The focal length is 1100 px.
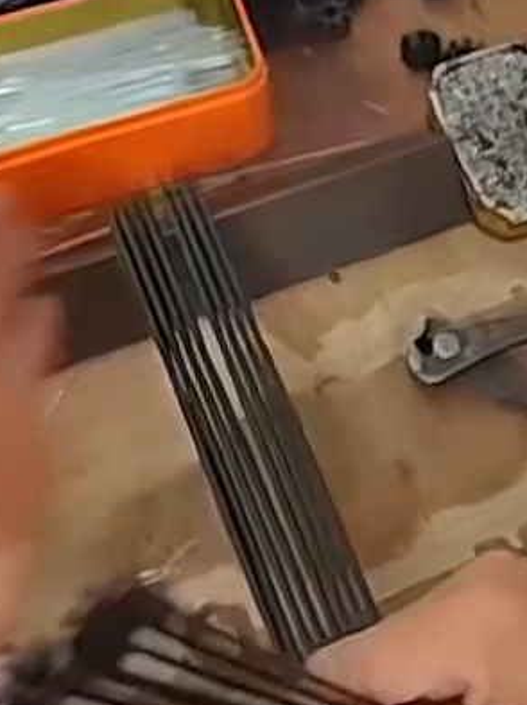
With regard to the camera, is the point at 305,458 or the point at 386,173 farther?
the point at 386,173

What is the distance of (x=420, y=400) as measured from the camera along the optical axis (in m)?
0.44

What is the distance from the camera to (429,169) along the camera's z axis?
1.520 feet

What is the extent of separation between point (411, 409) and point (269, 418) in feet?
0.22

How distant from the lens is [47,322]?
16.90 inches

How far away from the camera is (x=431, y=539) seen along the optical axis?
0.42 m

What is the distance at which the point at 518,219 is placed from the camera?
17.71 inches

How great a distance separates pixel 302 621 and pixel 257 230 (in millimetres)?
166

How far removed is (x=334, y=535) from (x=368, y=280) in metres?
0.12

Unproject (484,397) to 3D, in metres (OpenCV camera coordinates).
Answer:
(0.088, 0.018, 0.434)

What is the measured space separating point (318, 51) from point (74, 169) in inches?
5.51

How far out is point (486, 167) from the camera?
0.46m

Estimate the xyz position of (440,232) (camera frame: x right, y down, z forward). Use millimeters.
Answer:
(75, -51, 466)

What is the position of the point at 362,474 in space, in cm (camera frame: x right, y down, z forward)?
(3.9, 4.8, 43.5)

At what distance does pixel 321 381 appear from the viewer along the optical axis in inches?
17.67

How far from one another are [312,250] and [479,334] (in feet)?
0.26

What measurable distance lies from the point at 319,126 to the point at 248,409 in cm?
15.7

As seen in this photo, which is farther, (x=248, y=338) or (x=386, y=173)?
(x=386, y=173)

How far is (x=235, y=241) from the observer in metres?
0.46

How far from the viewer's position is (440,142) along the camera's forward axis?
1.518ft
